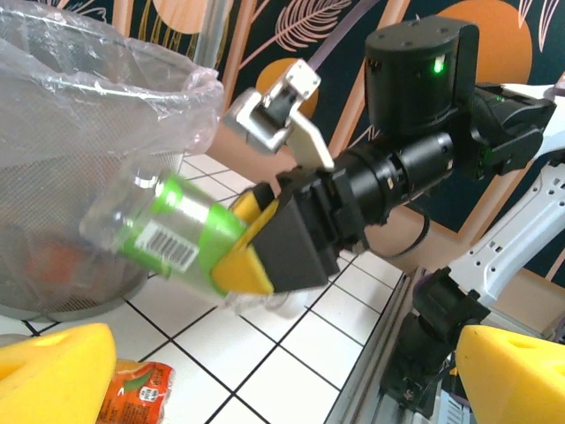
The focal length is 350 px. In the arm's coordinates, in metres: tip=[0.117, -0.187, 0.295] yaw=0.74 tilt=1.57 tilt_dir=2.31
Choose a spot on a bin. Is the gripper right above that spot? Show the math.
Bin: pixel (79, 132)
Going straight down, the gripper lands: below the image
Gap right in the image: about -0.154 m
Gap up in the image: about 0.200 m
Image right, in the arm's axes = (cos(yaw), sin(yaw)) = (cos(0.74), sin(0.74)) = (0.738, 0.674)
Image up, in the arm's axes = (-sin(yaw), cos(yaw)) = (-0.674, 0.738)
Move = gap right * image right + gap up * image up = -0.154 * (0.738, 0.674) + 0.200 * (-0.674, 0.738) = (-0.248, 0.044) m
New position = tip + move = (0.117, -0.187) + (-0.248, 0.044) = (-0.131, -0.143) m
Distance to move = sqrt((-0.248)^2 + 0.044^2) = 0.252 m
Lined up (within 0.02 m)? 0.252 >= 0.02, so no
